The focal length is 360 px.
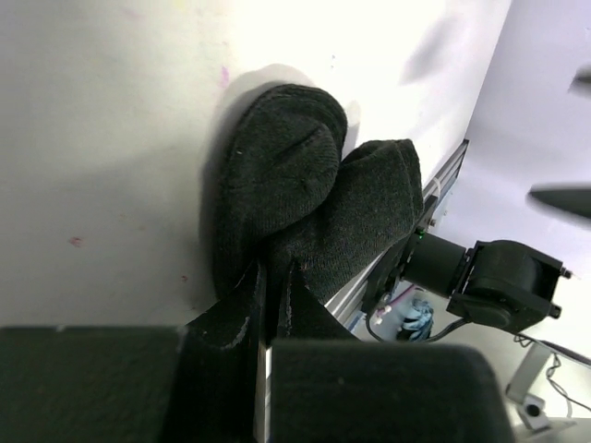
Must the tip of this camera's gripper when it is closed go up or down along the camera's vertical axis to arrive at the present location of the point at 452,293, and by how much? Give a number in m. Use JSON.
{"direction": "down", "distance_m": 0.058}

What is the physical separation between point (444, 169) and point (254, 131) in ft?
1.544

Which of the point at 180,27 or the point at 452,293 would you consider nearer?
the point at 180,27

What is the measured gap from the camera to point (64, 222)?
0.259 ft

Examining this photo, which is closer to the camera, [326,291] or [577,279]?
[326,291]

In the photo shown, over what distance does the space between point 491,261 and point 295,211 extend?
31.3cm

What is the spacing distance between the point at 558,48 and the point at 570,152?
0.150 m

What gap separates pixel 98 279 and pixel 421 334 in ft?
2.804

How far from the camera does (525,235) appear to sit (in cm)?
62.7

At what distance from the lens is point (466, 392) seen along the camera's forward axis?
0.030m

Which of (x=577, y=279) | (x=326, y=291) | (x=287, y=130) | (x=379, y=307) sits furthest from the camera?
(x=379, y=307)

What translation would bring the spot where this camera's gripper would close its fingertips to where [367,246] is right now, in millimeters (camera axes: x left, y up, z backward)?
(-37, 8, -4)

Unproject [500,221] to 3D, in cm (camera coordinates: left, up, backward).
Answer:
(-36.8, 0.5, -64.2)

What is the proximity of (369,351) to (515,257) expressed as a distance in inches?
15.55

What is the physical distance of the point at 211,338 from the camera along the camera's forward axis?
7.0cm

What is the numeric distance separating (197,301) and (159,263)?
0.097 feet

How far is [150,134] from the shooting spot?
0.089m

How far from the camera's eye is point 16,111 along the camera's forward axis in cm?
6.4

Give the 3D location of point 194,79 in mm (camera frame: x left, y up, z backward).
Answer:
(26, 38, -94)

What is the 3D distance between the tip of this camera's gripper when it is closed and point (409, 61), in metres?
0.161

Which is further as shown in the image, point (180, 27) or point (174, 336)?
point (180, 27)

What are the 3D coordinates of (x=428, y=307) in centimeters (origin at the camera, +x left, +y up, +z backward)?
(-30.8, -19.3, -82.8)

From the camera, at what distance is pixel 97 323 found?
0.097m

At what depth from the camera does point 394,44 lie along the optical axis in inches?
7.64

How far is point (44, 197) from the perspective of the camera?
73 mm

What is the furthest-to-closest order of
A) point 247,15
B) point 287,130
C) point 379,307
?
point 379,307, point 287,130, point 247,15

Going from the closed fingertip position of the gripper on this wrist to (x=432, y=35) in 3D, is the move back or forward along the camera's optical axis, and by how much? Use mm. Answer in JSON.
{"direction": "forward", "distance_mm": 93}
